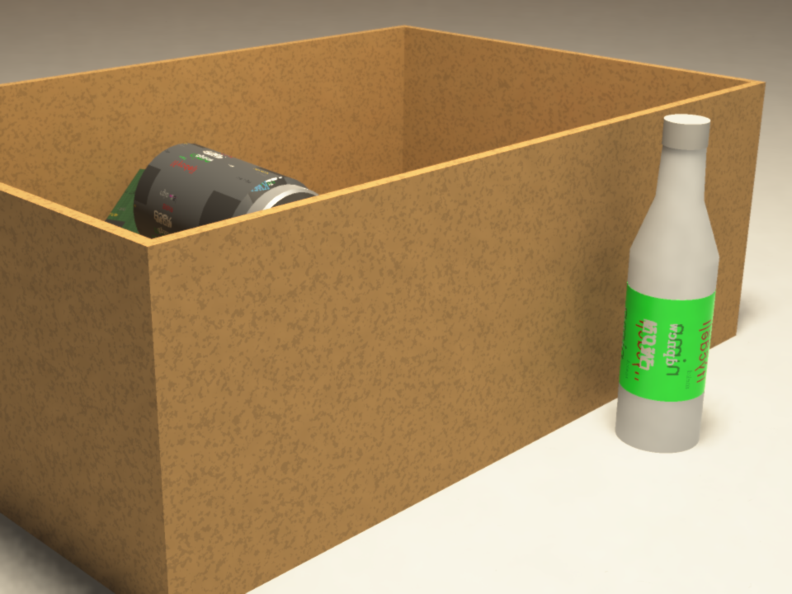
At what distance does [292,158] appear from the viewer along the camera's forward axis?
1.19m

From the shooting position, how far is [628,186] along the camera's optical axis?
0.90m

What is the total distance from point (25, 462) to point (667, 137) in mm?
455

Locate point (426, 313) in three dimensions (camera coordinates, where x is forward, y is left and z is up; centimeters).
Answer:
(76.8, -1.9, -1.0)

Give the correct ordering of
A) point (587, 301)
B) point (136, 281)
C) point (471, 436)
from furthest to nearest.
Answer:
point (587, 301)
point (471, 436)
point (136, 281)

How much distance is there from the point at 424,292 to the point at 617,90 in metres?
0.42

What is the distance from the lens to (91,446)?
2.259 ft

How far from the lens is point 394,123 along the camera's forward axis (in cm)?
128.0

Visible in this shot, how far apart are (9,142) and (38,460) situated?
329 mm

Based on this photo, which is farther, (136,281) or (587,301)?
(587,301)

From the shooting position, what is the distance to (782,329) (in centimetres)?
109.9

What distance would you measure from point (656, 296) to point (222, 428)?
0.33 metres

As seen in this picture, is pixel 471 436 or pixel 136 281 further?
pixel 471 436

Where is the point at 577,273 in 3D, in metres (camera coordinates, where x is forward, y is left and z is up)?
(0.878, -0.127, 0.016)

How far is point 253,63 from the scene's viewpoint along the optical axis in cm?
112.6

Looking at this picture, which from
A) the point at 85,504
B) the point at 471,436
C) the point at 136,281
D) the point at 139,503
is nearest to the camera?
the point at 136,281

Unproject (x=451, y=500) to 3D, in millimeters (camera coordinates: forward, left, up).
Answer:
(815, -36, -132)

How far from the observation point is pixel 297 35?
8.411 feet

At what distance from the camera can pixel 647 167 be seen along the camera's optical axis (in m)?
0.91

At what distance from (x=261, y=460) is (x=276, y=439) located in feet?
0.05

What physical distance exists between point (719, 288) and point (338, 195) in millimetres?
466

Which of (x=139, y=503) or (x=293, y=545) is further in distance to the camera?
(x=293, y=545)

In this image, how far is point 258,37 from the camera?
99.92 inches
